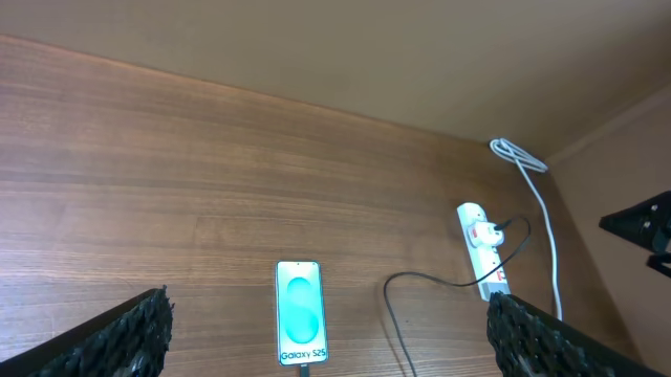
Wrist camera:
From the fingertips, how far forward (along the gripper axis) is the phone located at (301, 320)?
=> 28.5 cm
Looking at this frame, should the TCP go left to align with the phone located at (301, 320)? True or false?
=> true
